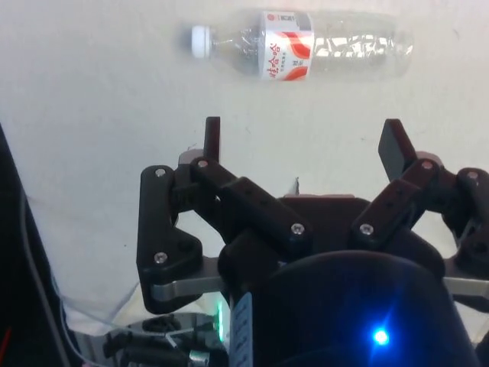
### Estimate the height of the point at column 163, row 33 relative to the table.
About 0.0cm

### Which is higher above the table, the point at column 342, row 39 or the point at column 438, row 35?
The point at column 342, row 39

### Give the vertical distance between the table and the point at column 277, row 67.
About 6.2cm

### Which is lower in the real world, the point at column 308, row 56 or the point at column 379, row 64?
The point at column 379, row 64

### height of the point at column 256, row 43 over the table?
About 5.8cm

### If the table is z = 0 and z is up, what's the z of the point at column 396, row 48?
About 4.6cm

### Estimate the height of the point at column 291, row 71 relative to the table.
About 6.0cm

